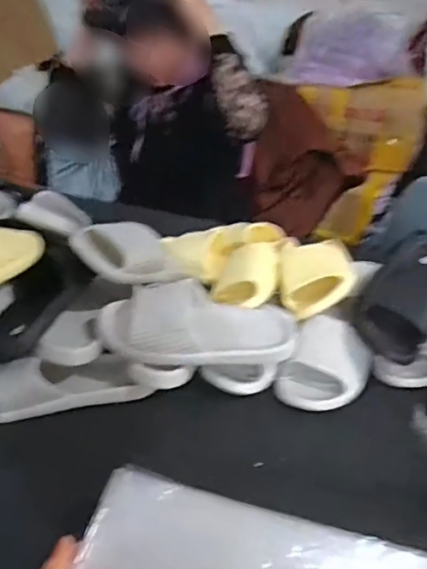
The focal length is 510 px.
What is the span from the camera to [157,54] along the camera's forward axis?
1221 mm

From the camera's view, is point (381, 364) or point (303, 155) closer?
point (381, 364)

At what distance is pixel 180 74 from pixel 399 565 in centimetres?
111.8

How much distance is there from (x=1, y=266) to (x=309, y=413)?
43.6 cm

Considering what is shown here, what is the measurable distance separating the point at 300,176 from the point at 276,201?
0.319 feet

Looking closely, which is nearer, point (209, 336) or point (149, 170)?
point (209, 336)

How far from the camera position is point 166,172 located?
1385mm

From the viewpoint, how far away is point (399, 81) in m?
2.261

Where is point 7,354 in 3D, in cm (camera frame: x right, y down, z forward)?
(-26.1, 8.9, 65.1)

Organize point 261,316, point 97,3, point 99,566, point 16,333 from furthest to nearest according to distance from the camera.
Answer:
point 97,3, point 261,316, point 16,333, point 99,566

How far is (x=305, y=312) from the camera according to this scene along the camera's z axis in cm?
74.3

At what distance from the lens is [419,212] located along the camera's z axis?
140.6cm

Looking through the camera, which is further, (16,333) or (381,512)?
(16,333)

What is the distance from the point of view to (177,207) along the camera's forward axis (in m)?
1.464

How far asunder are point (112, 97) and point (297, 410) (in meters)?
0.977

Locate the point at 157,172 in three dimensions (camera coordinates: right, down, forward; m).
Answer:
(-0.143, -0.281, 1.370)

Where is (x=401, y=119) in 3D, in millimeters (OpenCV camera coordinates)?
(806, -693, 2296)

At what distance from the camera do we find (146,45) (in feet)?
3.961

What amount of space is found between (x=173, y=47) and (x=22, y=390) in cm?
87.2

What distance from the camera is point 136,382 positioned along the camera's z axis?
2.193 feet

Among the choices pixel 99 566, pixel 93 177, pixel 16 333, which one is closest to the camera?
pixel 99 566

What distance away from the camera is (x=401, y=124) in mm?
2300

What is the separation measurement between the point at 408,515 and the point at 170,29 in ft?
3.448
